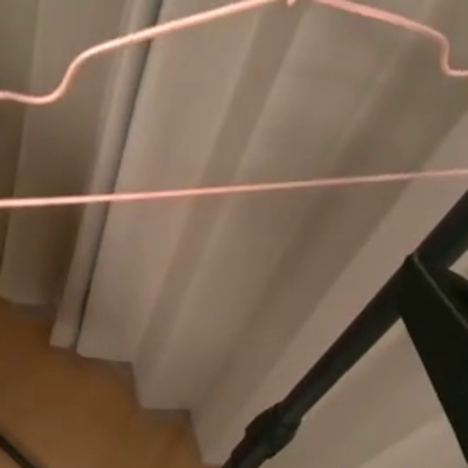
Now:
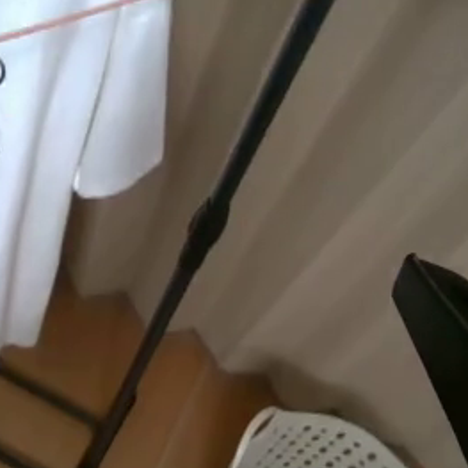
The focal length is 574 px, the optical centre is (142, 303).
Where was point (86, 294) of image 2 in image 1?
[146, 406]
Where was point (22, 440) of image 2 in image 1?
out of view
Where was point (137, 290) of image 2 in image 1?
[200, 415]
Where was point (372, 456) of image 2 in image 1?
out of view
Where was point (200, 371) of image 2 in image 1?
out of view
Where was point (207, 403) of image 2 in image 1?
out of view
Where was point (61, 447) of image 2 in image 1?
out of view
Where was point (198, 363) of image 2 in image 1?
out of view
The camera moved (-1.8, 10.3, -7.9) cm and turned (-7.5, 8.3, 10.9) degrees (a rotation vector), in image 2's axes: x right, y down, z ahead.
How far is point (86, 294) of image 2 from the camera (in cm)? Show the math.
In image 1: (146, 406)
Lens distortion: small
Without the rotation = (146, 406) rotated by (7.5, -8.3, -10.9) degrees = (76, 336)
Shift in y = 336 - 294 = 42 px
Pixels from centre = 336 - 303 = 33 px
Depth = (focal length × move down - pixels from centre × move ahead) / shift = (574 × 10.3 - 33 × (-7.9)) / 42 = (5912.2 - (-260.7)) / 42 = 6172.9 / 42 = 147.0 cm
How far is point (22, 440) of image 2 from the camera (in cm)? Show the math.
In image 1: out of view, so can't triangulate
Depth by eye ≈ 121.4 cm
